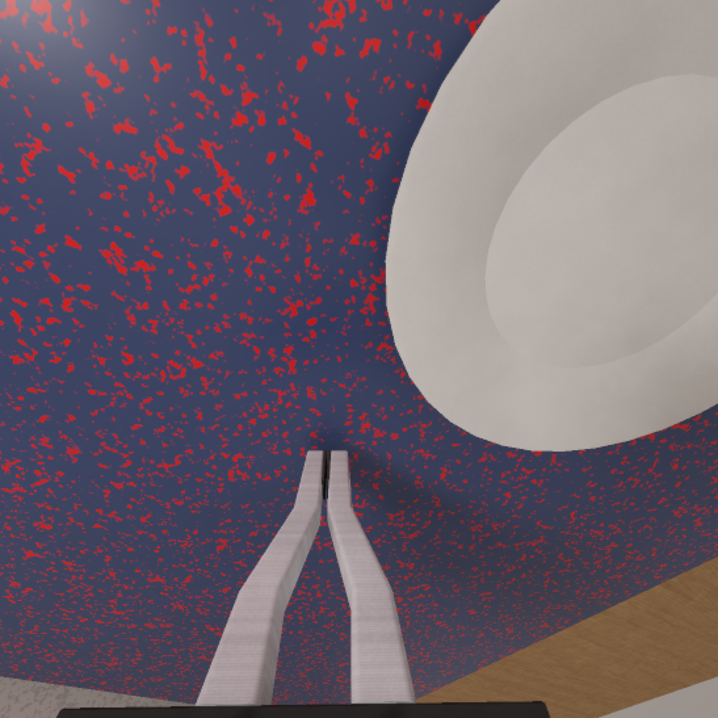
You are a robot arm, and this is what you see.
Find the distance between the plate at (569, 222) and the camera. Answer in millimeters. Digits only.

112

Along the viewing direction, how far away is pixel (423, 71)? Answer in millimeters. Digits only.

92

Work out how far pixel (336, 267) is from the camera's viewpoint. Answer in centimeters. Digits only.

11.8

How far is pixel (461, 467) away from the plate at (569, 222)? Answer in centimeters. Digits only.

12.3

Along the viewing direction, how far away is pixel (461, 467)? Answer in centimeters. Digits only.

17.7

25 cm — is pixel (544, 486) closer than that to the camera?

Yes

